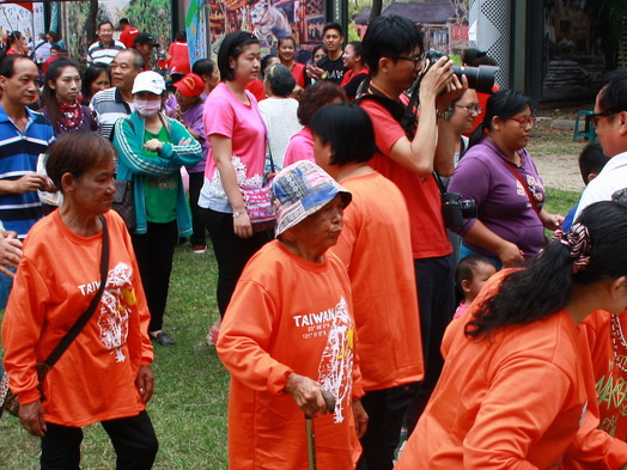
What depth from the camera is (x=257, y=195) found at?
6.15m

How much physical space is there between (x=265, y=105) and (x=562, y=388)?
4.89 metres

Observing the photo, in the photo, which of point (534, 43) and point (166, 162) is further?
point (534, 43)

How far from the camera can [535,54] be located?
865 inches

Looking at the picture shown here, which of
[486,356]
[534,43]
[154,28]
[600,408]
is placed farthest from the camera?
[154,28]

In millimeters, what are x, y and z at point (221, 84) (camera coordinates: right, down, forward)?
(-558, -914, 6296)

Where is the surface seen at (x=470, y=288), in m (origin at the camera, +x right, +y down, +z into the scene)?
(0.72, 0.25, 4.63)

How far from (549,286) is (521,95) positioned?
2.37 m

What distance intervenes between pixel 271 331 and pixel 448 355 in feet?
2.41

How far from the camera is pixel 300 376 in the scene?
3.02 meters

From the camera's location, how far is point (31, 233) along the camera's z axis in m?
3.66

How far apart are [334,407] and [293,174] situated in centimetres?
73

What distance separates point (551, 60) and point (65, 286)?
69.7ft

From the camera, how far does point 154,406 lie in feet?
18.9

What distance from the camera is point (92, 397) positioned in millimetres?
3715

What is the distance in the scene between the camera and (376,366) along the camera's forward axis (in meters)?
3.67

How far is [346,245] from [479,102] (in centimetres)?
143

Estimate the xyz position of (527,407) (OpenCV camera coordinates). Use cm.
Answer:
(48, 39, 226)

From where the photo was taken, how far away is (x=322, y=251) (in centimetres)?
325

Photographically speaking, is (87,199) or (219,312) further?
(219,312)

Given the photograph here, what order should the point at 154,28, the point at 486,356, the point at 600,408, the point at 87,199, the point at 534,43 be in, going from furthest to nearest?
1. the point at 154,28
2. the point at 534,43
3. the point at 87,199
4. the point at 600,408
5. the point at 486,356

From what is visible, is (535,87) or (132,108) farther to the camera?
(535,87)

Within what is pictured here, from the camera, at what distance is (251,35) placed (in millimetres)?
6606
